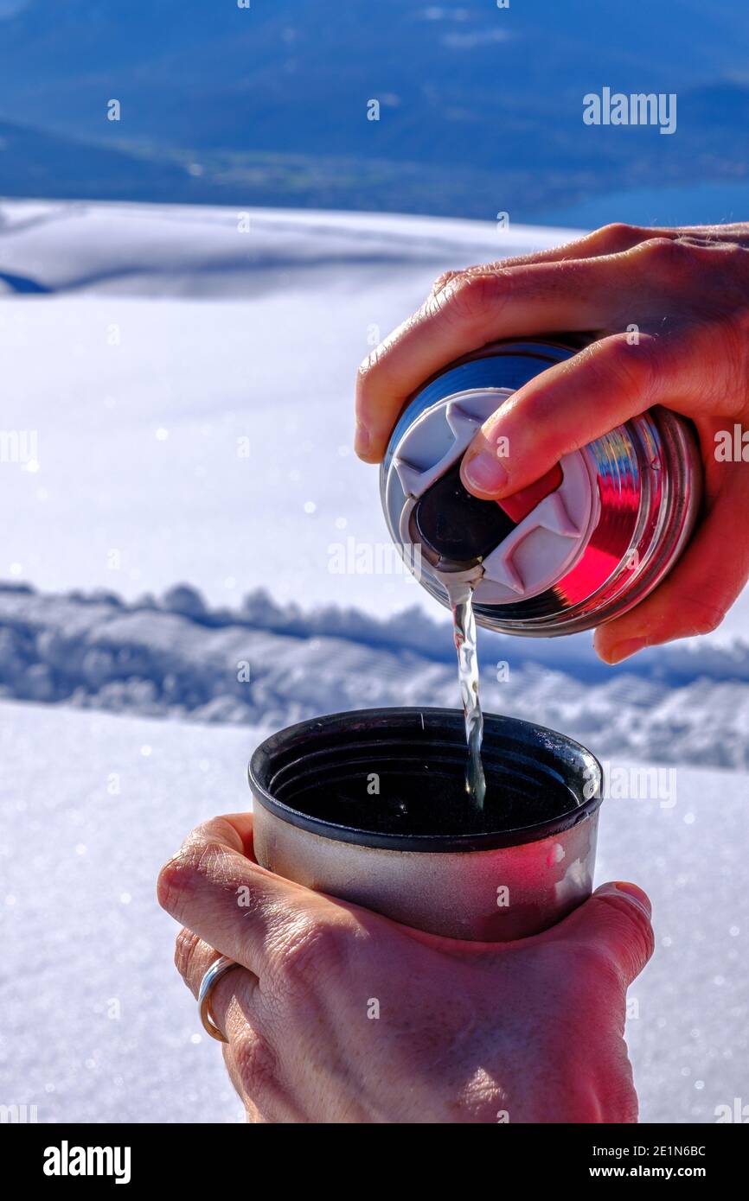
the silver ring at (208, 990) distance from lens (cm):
42
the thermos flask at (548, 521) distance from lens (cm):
40
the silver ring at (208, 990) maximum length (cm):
2
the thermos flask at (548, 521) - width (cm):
7
